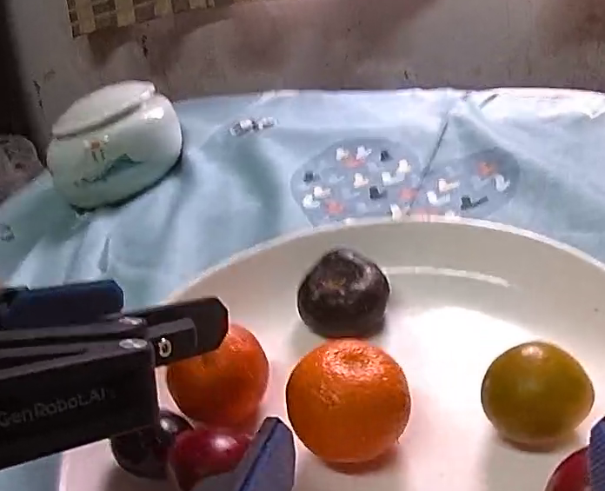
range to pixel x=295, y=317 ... 10.8 inches
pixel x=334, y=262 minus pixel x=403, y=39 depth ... -27.3 inches
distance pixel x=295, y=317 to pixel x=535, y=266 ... 4.9 inches
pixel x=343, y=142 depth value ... 17.6 inches
